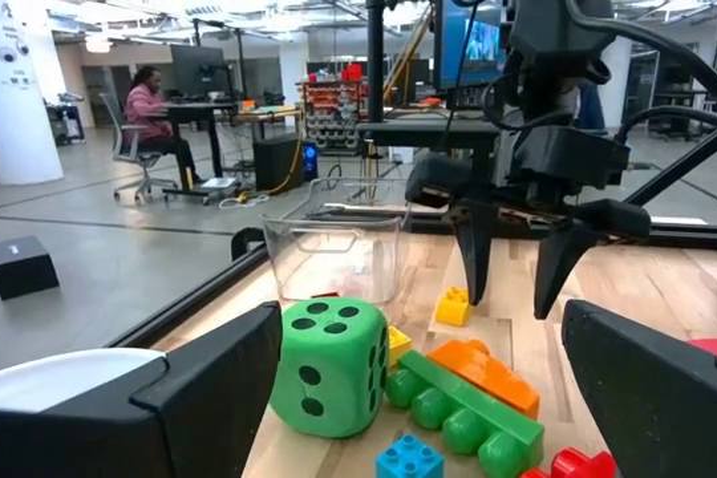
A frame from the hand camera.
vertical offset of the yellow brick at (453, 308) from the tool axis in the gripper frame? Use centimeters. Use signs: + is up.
-17.4

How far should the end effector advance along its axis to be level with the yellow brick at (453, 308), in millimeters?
324

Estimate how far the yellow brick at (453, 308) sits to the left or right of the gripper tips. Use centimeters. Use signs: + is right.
6.1

